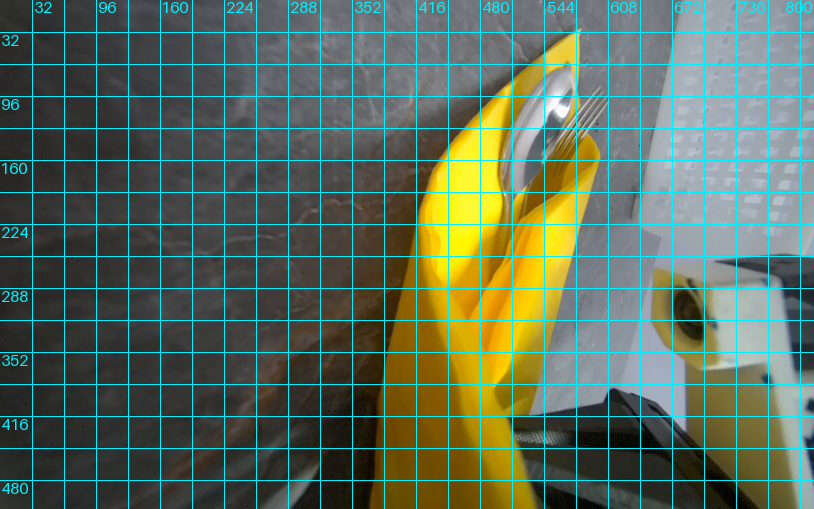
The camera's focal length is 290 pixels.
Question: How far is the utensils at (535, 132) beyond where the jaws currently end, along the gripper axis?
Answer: 4.9 centimeters

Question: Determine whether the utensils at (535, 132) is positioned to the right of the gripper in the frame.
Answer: Yes

